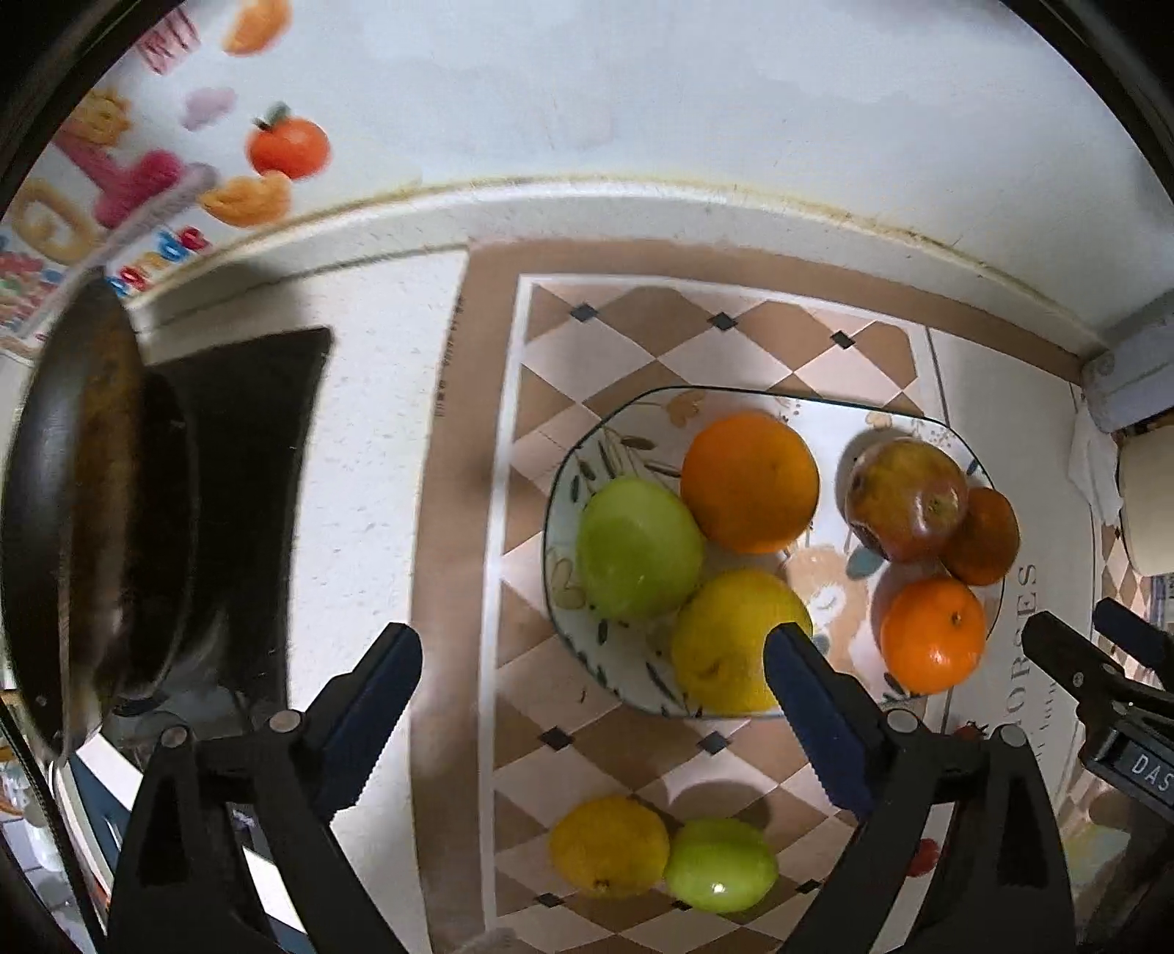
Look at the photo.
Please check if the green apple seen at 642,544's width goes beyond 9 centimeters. no
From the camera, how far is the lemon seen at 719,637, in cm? Estimated at 15.8 centimeters.
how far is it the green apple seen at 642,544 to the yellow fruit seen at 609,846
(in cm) It comes to 13.9 centimeters.
